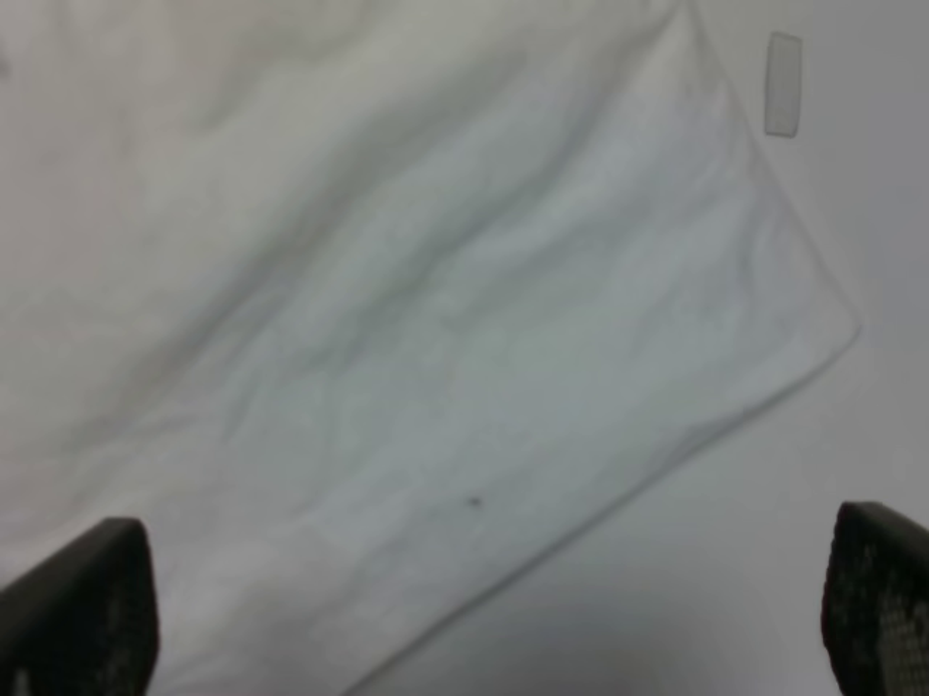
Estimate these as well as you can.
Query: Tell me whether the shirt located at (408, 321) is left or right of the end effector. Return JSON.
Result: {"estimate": "left"}
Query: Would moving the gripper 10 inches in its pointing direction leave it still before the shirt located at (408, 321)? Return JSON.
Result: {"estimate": false}
